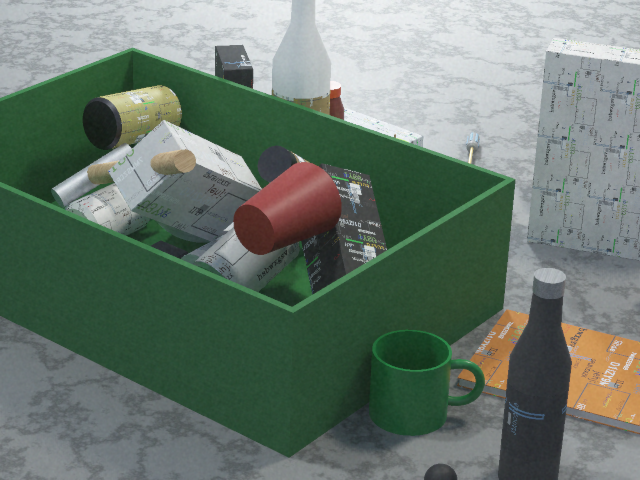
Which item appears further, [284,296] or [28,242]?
[284,296]

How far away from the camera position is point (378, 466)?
1678 millimetres

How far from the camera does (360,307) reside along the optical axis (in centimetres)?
170.4

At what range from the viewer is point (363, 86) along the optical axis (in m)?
2.56

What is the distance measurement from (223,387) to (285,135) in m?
0.47

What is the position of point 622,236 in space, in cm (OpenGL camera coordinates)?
(37.7, 0.4, -207.7)

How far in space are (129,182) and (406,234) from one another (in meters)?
0.36

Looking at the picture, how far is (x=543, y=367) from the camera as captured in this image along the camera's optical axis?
157.8cm

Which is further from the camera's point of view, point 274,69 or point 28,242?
point 274,69

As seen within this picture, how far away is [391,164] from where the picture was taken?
198.7 cm

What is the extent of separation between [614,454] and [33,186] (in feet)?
2.76

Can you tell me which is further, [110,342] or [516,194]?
[516,194]

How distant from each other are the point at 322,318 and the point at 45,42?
3.896ft

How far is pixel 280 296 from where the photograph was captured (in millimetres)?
1971

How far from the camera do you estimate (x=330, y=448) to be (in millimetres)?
1703

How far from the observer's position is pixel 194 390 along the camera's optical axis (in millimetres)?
1743

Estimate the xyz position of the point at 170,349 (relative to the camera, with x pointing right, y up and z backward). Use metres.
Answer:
(-0.156, -0.115, -1.744)
